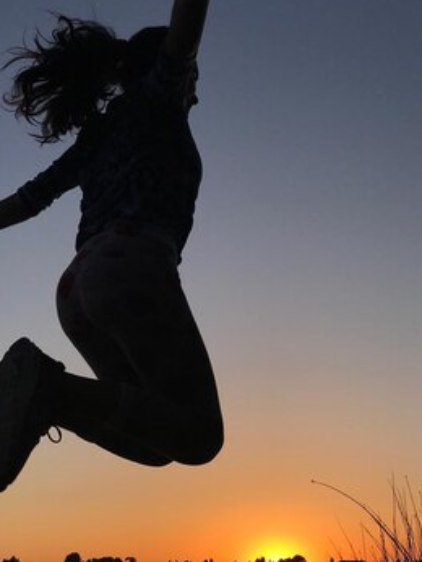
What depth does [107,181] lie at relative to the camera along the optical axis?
290cm

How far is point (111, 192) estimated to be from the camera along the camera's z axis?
2869 mm

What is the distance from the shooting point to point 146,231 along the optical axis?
9.01 ft

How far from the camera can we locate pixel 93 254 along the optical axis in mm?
2750

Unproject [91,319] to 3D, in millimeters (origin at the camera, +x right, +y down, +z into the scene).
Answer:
(-325, 104, 2765)

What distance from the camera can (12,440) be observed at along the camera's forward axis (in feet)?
8.61

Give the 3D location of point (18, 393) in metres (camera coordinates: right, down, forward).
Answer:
(-0.50, 0.29, 2.65)

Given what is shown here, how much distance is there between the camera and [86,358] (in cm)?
305

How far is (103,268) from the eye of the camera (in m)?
2.69

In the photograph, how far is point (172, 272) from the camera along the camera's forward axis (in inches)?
107

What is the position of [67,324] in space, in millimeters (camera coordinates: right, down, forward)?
(-420, 126, 2968)

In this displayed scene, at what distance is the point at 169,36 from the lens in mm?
2759
